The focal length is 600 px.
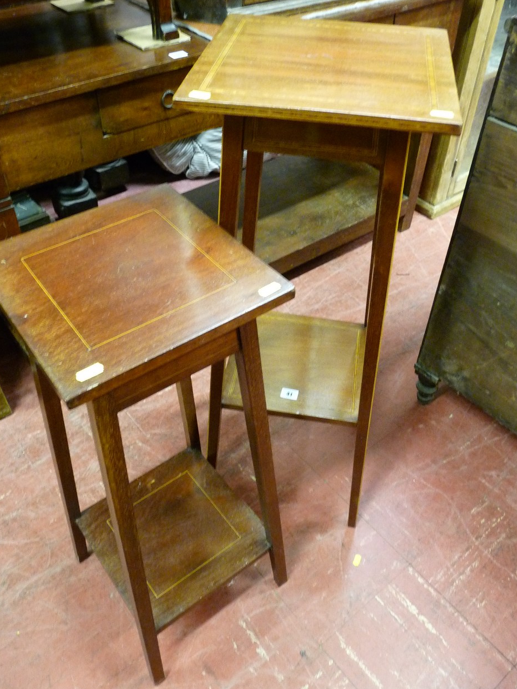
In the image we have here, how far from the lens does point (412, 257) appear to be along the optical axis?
2.39 meters

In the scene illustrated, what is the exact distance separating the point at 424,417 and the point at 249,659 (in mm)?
858

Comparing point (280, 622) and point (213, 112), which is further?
point (280, 622)

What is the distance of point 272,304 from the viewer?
88 centimetres

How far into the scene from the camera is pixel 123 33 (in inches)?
61.8

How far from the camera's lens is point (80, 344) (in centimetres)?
81

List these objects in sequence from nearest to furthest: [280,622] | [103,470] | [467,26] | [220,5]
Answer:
1. [103,470]
2. [280,622]
3. [220,5]
4. [467,26]

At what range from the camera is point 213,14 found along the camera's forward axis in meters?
1.64

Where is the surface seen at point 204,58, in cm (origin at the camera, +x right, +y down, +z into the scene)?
(-9, -48, 101)

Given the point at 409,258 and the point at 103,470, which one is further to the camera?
the point at 409,258

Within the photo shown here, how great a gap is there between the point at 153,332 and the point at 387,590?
929 millimetres

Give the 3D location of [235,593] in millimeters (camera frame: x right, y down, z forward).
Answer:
(-52, 580, 1381)

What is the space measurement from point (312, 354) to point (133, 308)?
0.70 meters

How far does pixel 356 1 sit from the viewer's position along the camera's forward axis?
70.3 inches

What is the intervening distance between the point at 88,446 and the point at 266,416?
32.0 inches

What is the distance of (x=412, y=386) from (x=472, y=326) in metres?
0.35

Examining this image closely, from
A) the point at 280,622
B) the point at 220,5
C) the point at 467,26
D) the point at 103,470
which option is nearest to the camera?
the point at 103,470

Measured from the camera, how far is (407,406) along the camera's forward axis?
71.5 inches

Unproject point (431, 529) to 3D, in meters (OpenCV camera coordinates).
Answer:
(0.44, 0.47, 1.51)

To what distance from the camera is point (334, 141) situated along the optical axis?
980 mm

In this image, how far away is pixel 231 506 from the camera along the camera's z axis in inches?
53.1

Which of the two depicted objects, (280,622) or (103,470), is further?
(280,622)

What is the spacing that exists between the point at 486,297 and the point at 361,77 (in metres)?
0.75
